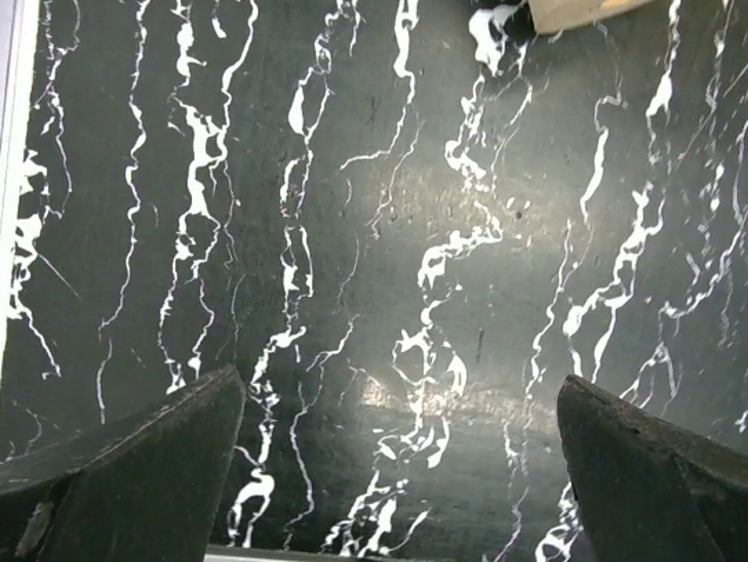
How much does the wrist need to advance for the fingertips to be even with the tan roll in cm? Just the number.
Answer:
23.0
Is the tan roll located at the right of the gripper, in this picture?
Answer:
yes
